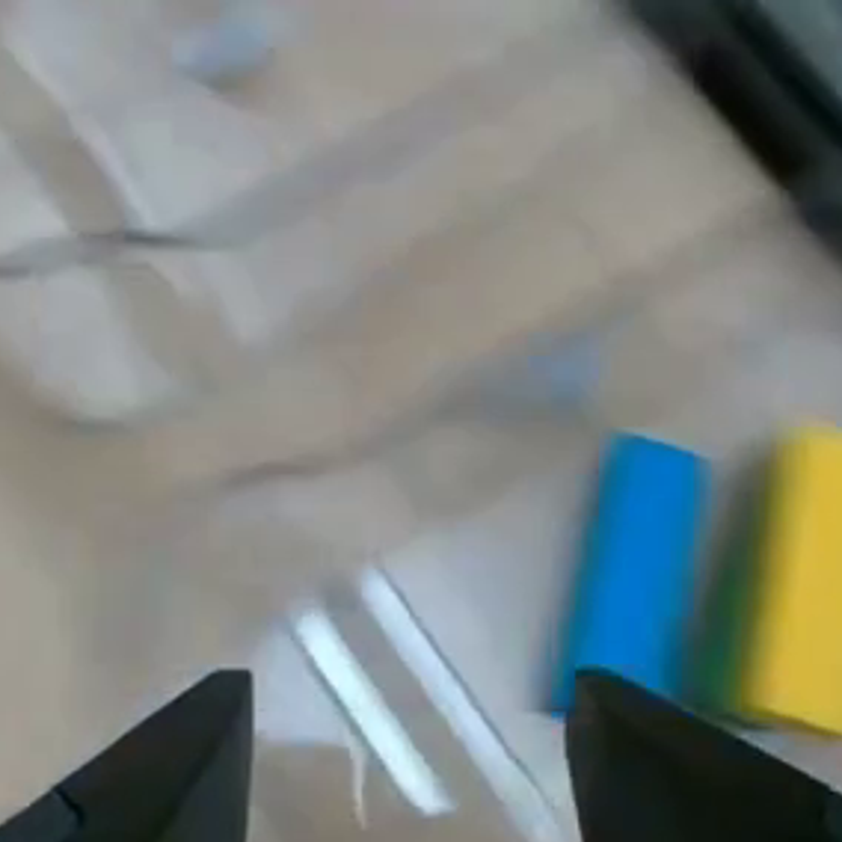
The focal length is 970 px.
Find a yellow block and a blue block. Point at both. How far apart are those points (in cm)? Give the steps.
Yellow block: pixel (813, 579), depth: about 23.7 cm
Blue block: pixel (641, 570), depth: about 24.9 cm
Offset across the image: about 3.9 cm
Depth offset = 24.9 - 23.7 = 1.2 cm
Straight-line distance = sqrt(offset across the image^2 + depth offset^2) = sqrt(3.9^2 + 1.2^2) = 4.1 cm
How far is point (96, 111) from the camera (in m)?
0.30
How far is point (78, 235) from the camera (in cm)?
28.6
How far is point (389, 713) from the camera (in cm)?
25.5
